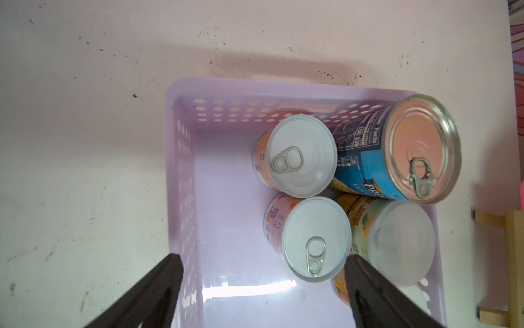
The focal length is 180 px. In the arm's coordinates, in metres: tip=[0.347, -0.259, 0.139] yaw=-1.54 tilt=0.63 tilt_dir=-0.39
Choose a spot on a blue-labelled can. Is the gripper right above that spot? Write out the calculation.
Blue-labelled can: at (396, 150)
Spot straight below the gripper: (232, 217)
Offset right in the image ≈ 0.115 m
Offset up in the image ≈ 0.063 m
Image right, in the arm's axes = (cos(yaw), sin(yaw)) = (cos(-1.54), sin(-1.54)) = (0.031, -1.000)
Image up, in the arm's axes = (-sin(yaw), cos(yaw)) = (1.000, 0.031)
Move = offset right × image right + offset up × image up = 0.115 × (0.031, -1.000) + 0.063 × (1.000, 0.031) = (0.067, -0.113) m
Goal = tip + move = (0.347, -0.259) + (0.067, -0.113) = (0.414, -0.372) m
Distance to move = √(0.067² + (-0.113)²) = 0.131 m
Lined up (within 0.02 m)? 0.131 ≥ 0.02, so no
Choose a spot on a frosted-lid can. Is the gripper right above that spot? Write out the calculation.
Frosted-lid can: at (403, 241)
Spot straight below the gripper: (232, 217)
Offset right in the image ≈ 0.148 m
Offset up in the image ≈ -0.013 m
Image right, in the arm's axes = (cos(yaw), sin(yaw)) = (cos(-1.54), sin(-1.54)) = (0.031, -1.000)
Image up, in the arm's axes = (-sin(yaw), cos(yaw)) = (1.000, 0.031)
Move = offset right × image right + offset up × image up = 0.148 × (0.031, -1.000) + (-0.013) × (1.000, 0.031) = (-0.008, -0.148) m
Goal = tip + move = (0.347, -0.259) + (-0.008, -0.148) = (0.339, -0.407) m
Distance to move = √((-0.008)² + (-0.148)²) = 0.148 m
Lined up (within 0.02 m)? 0.148 ≥ 0.02, so no
